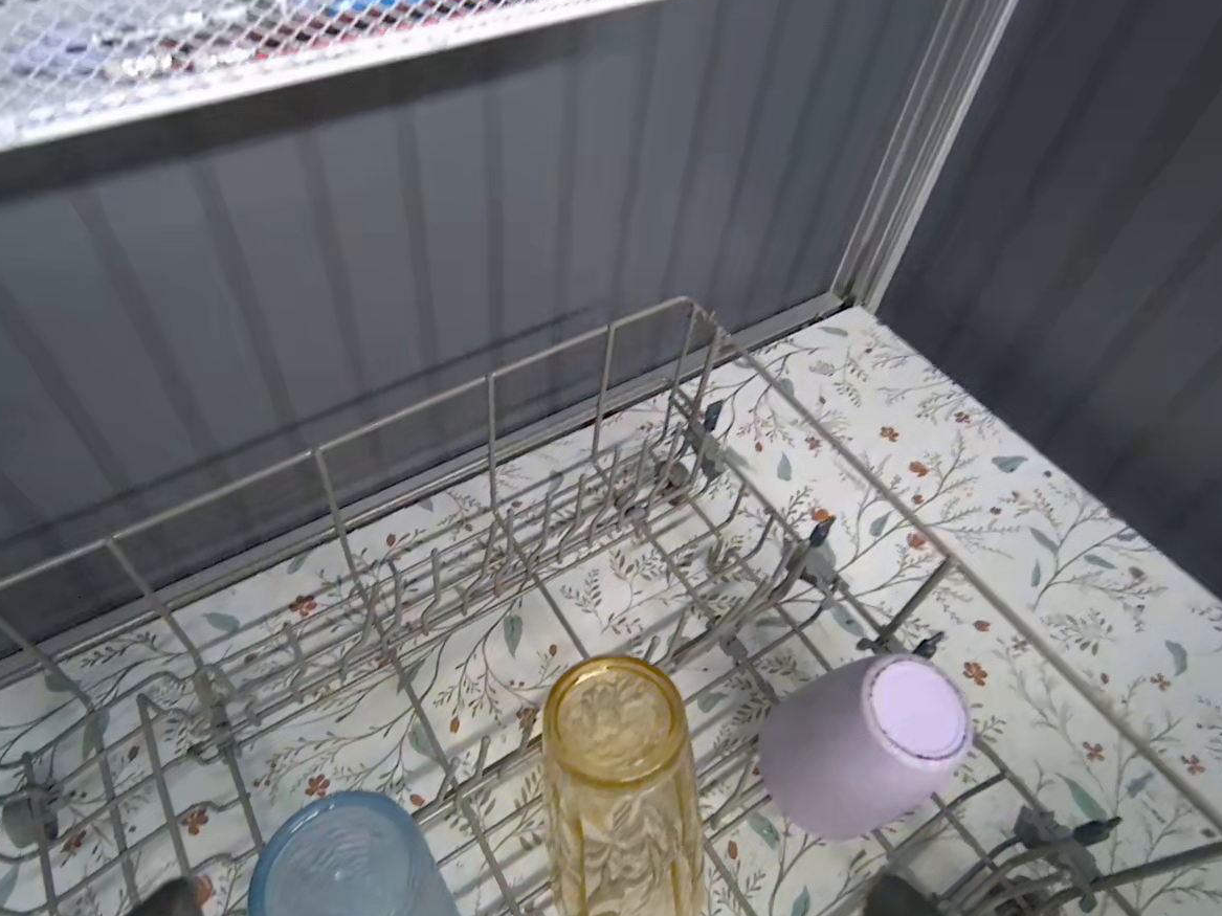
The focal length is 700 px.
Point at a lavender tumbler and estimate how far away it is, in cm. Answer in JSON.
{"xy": [868, 735], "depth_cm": 32.3}
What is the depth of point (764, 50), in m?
0.500
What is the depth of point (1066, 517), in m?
0.576
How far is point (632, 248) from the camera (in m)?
0.567
